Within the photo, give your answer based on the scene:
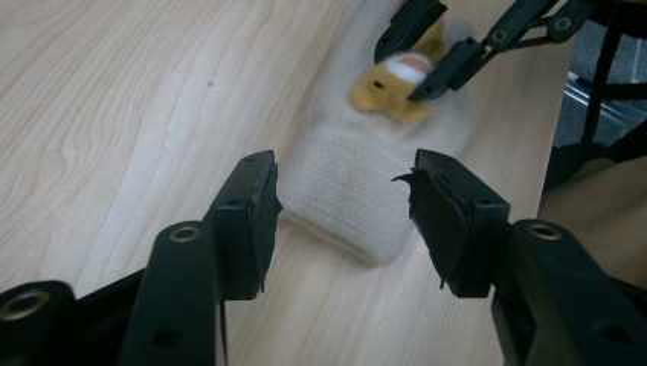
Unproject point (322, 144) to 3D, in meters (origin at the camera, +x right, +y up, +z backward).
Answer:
(-0.001, 0.021, -0.182)

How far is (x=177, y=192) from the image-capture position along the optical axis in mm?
191

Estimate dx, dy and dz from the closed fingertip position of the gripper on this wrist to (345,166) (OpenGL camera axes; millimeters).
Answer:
(7, 4, -73)

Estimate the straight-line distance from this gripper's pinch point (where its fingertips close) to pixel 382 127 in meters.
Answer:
0.09

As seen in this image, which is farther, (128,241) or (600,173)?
(600,173)

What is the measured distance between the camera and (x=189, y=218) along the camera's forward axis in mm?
188

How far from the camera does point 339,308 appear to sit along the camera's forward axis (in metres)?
0.19

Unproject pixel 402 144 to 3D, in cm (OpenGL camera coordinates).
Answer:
(4.4, 2.2, -18.6)

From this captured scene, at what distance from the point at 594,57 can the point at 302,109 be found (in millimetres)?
1171

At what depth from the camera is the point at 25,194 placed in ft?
0.59

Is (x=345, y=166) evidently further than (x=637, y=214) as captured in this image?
No

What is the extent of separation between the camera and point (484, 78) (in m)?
0.25

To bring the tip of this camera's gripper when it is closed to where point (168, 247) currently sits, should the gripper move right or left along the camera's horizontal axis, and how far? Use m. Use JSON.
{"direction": "left", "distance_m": 0.037}

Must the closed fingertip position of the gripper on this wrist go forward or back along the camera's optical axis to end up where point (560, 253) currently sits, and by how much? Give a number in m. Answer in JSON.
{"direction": "back", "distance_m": 0.043}

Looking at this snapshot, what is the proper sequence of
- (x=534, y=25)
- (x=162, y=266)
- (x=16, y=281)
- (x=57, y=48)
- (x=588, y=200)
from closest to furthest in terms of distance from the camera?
1. (x=162, y=266)
2. (x=534, y=25)
3. (x=16, y=281)
4. (x=57, y=48)
5. (x=588, y=200)

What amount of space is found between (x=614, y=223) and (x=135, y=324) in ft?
0.95

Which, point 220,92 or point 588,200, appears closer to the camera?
point 220,92

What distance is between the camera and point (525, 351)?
0.208 feet

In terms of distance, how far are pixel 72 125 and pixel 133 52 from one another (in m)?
0.06

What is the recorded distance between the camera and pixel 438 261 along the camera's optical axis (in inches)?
3.48

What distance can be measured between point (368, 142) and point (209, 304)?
0.459 feet

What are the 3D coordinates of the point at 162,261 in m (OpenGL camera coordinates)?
(-0.032, -0.015, -0.065)

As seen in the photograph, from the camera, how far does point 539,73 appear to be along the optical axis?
0.26 m

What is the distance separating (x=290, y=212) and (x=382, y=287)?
0.07 m

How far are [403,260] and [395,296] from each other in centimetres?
2.2

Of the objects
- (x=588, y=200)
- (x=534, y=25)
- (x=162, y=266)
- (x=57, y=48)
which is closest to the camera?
(x=162, y=266)

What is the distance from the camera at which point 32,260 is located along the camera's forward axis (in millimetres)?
170
